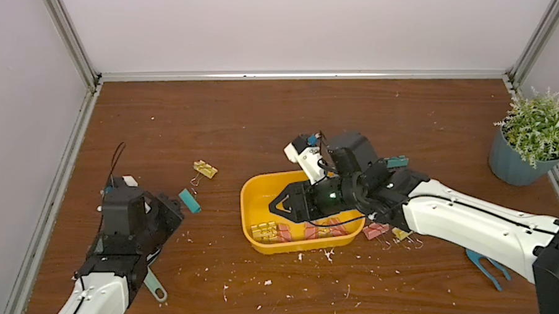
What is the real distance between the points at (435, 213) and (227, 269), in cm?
47.3
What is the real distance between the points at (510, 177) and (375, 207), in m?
0.514
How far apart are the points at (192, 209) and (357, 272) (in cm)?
35.3
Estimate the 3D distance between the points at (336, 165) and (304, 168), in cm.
9.1
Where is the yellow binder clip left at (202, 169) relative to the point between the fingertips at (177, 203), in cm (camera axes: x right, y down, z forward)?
2.7, -5.2, 13.2
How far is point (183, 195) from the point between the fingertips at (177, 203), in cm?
2.7
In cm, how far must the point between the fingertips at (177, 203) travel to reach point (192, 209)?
3.2
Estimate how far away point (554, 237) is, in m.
0.476
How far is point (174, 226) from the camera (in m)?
0.791
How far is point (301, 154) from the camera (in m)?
0.777
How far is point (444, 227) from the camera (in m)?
0.566
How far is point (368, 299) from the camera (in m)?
0.856
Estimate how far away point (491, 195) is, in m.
0.997
